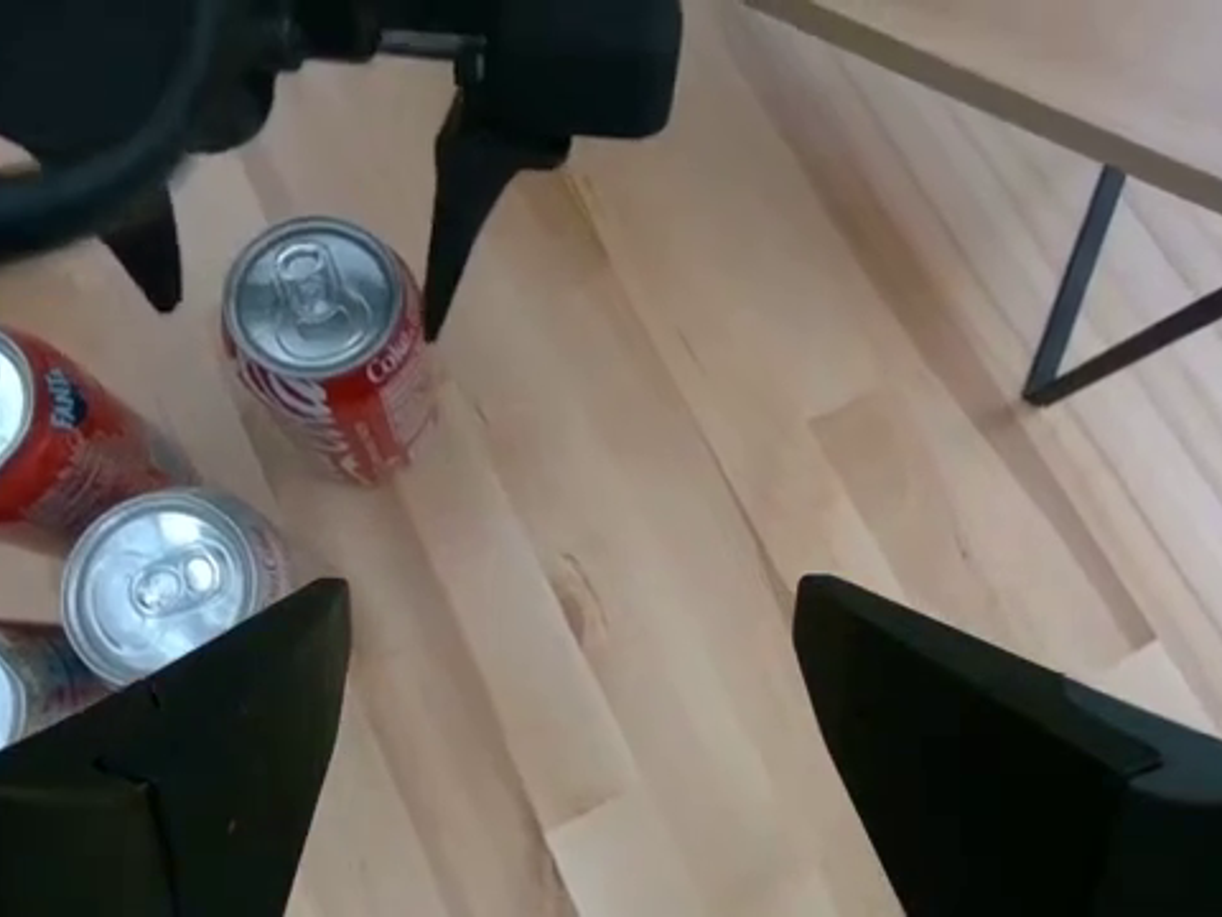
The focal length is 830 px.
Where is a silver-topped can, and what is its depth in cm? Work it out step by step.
Pixel: (182, 564)
Endpoints: (66, 629), (260, 518)
Size in the image = sqrt((260 - 66)^2 + (629 - 518)^2) = 224 px
True size ≈ 5.9 cm
Distance = focal length * true size / size in the image = 830 * 5.9 / 224 = 21.9 cm
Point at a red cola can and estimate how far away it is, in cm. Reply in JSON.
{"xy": [6, 449], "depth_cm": 24.0}
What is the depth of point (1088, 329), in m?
0.394
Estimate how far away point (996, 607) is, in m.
0.358
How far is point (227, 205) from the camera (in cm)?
39.3
